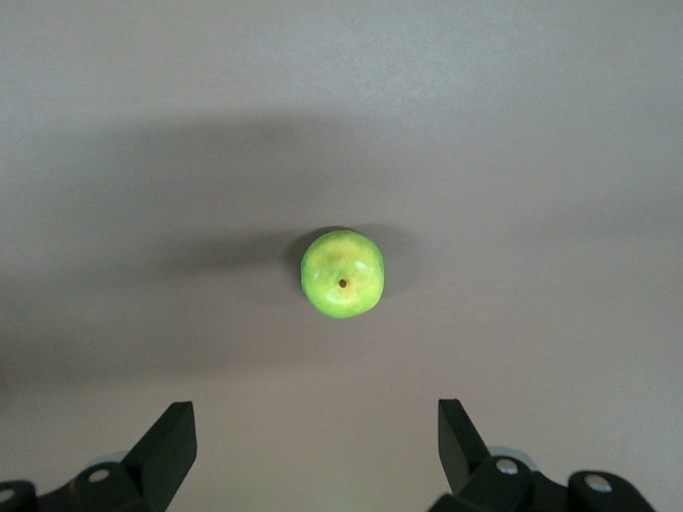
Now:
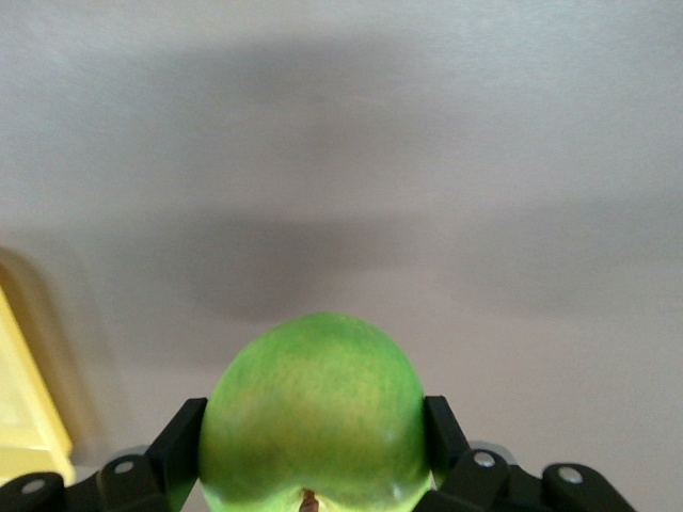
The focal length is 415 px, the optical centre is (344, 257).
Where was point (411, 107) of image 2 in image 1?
[196, 105]
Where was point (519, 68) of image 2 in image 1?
[260, 81]
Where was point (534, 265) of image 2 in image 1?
[298, 214]
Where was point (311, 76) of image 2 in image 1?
[126, 84]
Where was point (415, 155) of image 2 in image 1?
[204, 137]
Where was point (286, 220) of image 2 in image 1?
[120, 187]
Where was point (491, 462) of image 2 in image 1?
on the gripper
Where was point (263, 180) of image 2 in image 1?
[99, 157]
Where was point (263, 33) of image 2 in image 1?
[90, 54]
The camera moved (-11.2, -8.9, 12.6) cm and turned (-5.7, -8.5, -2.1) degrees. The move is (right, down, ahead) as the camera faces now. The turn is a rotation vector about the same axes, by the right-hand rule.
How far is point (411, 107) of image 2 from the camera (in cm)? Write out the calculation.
Match in image 1: (196, 105)
Lens distortion: small
With the camera's turn undone = (196, 105) rotated by (5.7, 8.5, 2.1) degrees = (264, 59)
Shift in x = 264 - 411 = -147 px
Pixels from centre = 264 - 344 = -80 px
Depth = (focal length · move right - pixels from centre · move ahead) / shift = (415 · (-11.2) - (-80) · 12.6) / (-147) = (-4648 - (-1008)) / (-147) = -3640 / (-147) = 24.8 cm
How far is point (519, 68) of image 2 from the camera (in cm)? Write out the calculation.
Match in image 1: (260, 81)
Lens distortion: small
With the camera's turn undone = (260, 81) rotated by (5.7, 8.5, 2.1) degrees = (328, 32)
Shift in x = 328 - 519 = -191 px
Pixels from centre = 328 - 344 = -16 px
Depth = (focal length · move right - pixels from centre · move ahead) / shift = (415 · (-11.2) - (-16) · 12.6) / (-191) = (-4648 - (-201.6)) / (-191) = -4446.4 / (-191) = 23.3 cm
